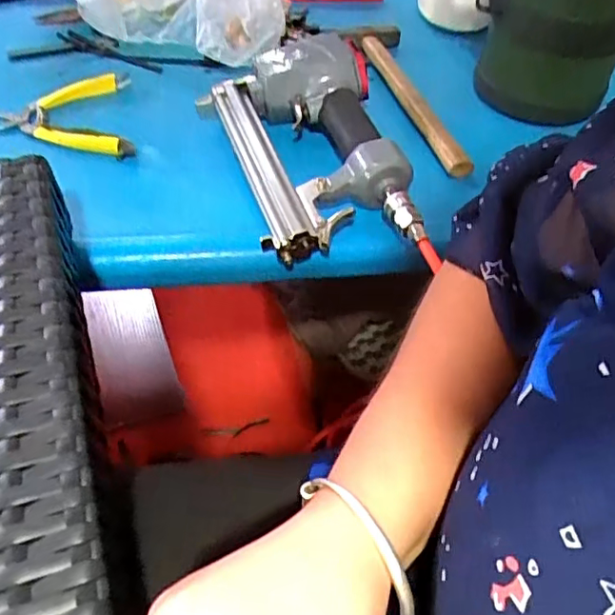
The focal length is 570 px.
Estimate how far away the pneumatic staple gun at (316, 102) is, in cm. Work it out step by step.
Edge pixels: (327, 31), (434, 272)
Physical span ≈ 23.8 cm
Span in the image = √((434 - 327)² + (272 - 31)²) = 264 px
Depth = focal length · physical span / span in the image = 570 · 23.8 / 264 = 51.4 cm
